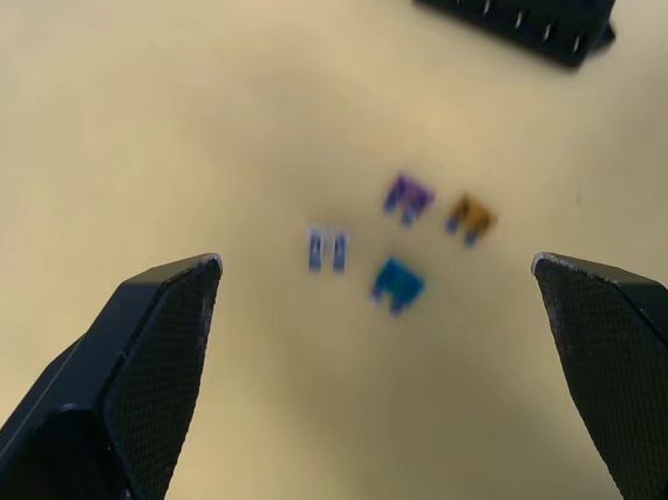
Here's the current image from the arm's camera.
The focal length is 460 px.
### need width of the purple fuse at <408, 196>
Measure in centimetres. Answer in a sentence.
To grasp the purple fuse at <408, 196>, the gripper must open about 1.8 centimetres.

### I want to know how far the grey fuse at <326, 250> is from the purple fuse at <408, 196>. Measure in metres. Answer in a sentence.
The direct distance between the grey fuse at <326, 250> and the purple fuse at <408, 196> works out to 0.044 metres.

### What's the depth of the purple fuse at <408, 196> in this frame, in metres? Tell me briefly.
The depth of the purple fuse at <408, 196> is 0.204 metres.

